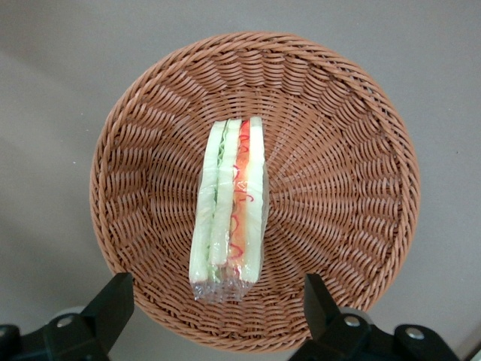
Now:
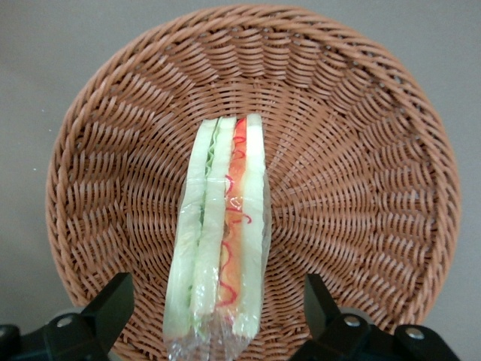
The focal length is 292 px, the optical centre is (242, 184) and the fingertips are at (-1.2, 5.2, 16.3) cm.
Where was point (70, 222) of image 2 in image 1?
[108, 204]
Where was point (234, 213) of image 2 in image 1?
[240, 194]
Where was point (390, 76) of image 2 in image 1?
[363, 87]
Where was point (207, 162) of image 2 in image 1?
[219, 155]
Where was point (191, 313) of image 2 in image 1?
[210, 263]
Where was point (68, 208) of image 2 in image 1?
[107, 193]
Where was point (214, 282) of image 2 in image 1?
[226, 240]
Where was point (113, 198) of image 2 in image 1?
[140, 186]
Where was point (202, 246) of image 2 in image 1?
[217, 216]
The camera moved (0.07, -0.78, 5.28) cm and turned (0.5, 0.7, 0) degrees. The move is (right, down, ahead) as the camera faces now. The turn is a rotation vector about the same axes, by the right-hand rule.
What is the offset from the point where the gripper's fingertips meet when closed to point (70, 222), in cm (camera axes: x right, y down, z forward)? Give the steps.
Same point in image 1: (108, 204)
Lens distortion: small
Without the rotation = (108, 204) rotated by (-0.5, -0.7, 0) degrees = (104, 207)
Shift in x = 104 - 70 = 34 px
Pixels from centre = 104 - 242 = -138 px
Depth = (focal length · move right - pixels from centre · move ahead) / shift = (292 · 0.07 - (-138) · 5.28) / 34 = (20.44 - (-728.64)) / 34 = 749.08 / 34 = 22.0 cm
Right of the camera = (x - centre x) · depth / focal length = (70 - 242) · 22.0 / 292 = -13.0 cm
Down from the camera = (y - centre y) · depth / focal length = (222 - 184) · 22.0 / 292 = 2.9 cm
Offset = (right, down, depth) - fingertips = (-13.0, 2.9, 22.0) - (-1.2, 5.2, 16.3) = (-11.8, -2.3, 5.7) cm
If I closed now, would that point be between the fingertips? no
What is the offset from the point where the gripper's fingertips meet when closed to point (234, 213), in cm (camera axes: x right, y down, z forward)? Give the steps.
Same point in image 1: (240, 194)
Lens distortion: small, but the parallax is too slight for a reliable depth
Depth ≈ 16.6 cm
Right of the camera = (x - centre x) · depth / focal length = (234 - 242) · 16.6 / 292 = -0.5 cm
Down from the camera = (y - centre y) · depth / focal length = (213 - 184) · 16.6 / 292 = 1.6 cm
Offset = (right, down, depth) - fingertips = (-0.5, 1.6, 16.6) - (-1.2, 5.2, 16.3) = (0.7, -3.6, 0.3) cm
If I closed now, would that point be between the fingertips? no
